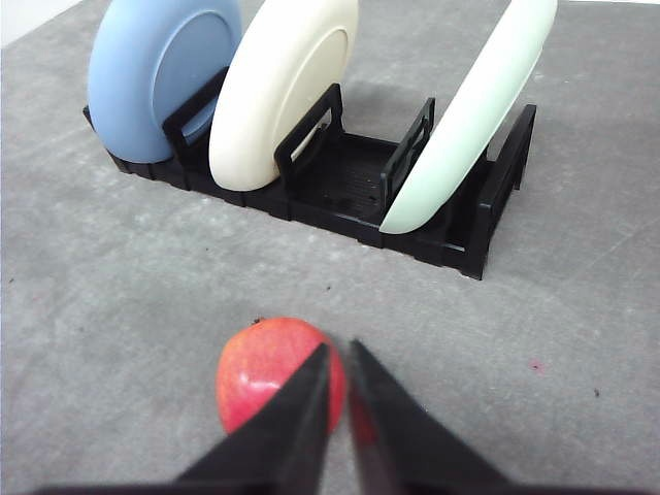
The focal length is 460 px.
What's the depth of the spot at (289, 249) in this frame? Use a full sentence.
Seen from the camera, the spot at (289, 249) lies at a depth of 40.3 cm.

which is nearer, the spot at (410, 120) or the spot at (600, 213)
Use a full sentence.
Measured from the camera, the closer of the spot at (410, 120) and the spot at (600, 213) is the spot at (600, 213).

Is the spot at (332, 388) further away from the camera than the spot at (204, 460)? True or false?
true

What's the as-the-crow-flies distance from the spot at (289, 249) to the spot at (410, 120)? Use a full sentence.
Taking depth into account, the spot at (289, 249) and the spot at (410, 120) are 20.3 cm apart.

